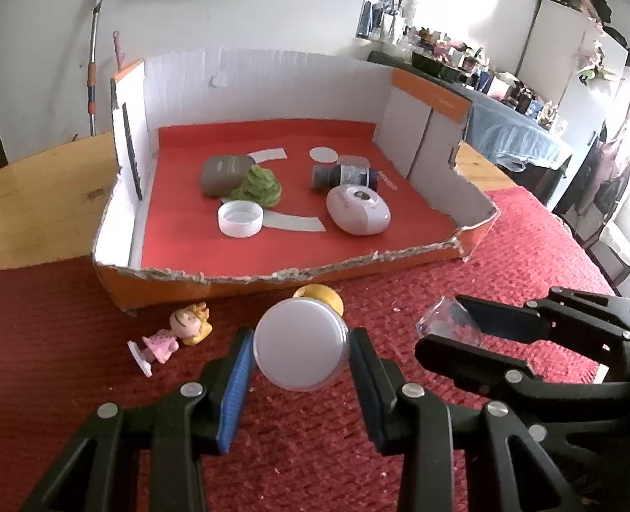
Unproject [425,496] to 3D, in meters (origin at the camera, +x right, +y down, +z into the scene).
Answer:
(0.023, 0.049, 0.041)

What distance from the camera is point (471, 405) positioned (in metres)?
0.146

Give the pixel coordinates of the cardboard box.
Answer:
(396, 260)

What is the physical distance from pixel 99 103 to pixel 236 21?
2.193 ft

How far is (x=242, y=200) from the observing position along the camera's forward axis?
0.218 m

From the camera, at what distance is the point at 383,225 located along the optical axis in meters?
0.219

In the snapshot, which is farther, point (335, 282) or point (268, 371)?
point (335, 282)

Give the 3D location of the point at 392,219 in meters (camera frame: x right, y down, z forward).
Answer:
(0.067, -0.031, 0.245)

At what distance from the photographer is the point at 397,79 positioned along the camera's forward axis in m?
0.282

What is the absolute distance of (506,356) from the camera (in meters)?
0.096

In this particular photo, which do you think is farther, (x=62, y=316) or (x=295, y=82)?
(x=295, y=82)

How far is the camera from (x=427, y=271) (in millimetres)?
219

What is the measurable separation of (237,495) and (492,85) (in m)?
1.733

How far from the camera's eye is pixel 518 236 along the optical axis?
0.289 m

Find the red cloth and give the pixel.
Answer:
(39, 312)

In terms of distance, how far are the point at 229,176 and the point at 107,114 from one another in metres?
1.197

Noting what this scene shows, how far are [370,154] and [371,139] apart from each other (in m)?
0.035

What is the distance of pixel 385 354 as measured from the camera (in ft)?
0.540

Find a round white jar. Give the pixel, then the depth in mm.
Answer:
(300, 344), 111 mm

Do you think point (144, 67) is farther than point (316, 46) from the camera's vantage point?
No
